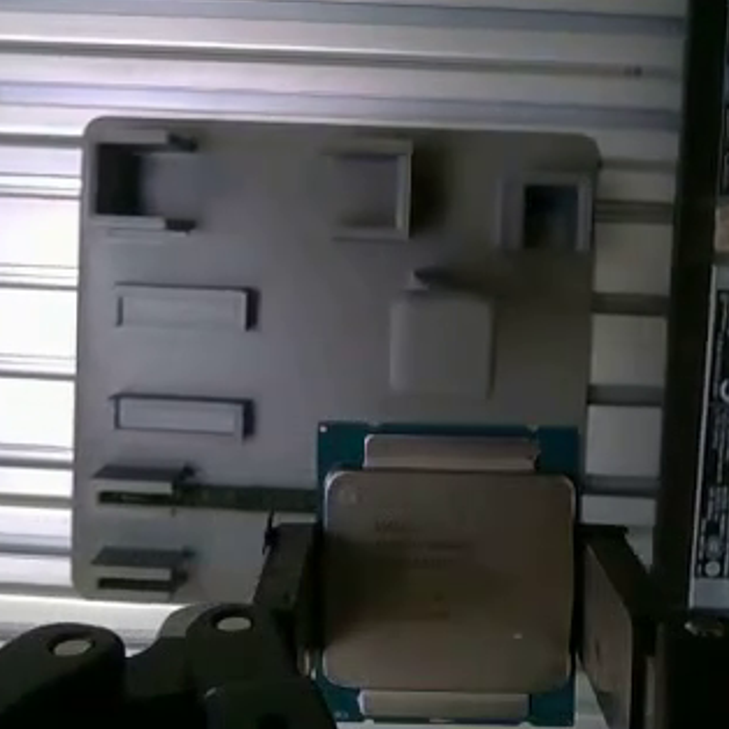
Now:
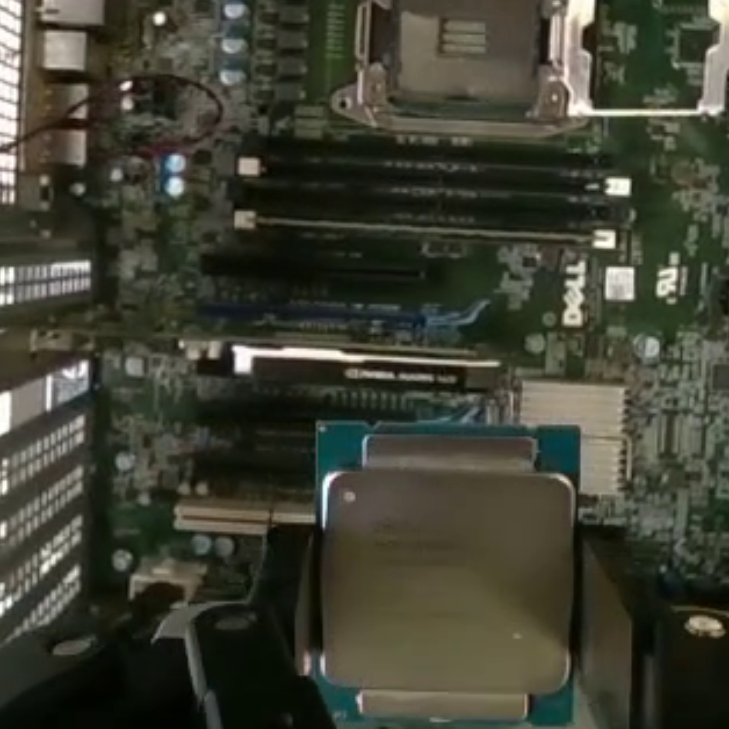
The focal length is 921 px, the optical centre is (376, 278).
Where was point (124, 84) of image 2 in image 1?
out of view
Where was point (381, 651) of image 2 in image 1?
moved
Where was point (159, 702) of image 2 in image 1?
on the gripper
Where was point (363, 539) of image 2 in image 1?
moved
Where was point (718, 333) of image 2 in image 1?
out of view
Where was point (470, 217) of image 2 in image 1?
out of view
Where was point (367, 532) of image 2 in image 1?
moved
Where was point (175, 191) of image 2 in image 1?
out of view
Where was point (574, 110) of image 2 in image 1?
out of view
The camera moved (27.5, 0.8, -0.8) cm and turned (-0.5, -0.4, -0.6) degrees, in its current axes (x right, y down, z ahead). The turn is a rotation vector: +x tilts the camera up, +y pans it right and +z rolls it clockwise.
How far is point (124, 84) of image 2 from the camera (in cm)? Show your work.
Match in image 1: out of view, so can't triangulate
Depth ≈ 36.6 cm
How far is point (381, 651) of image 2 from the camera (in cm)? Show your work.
Match in image 1: it moved, so can't triangulate
Depth ≈ 15.8 cm
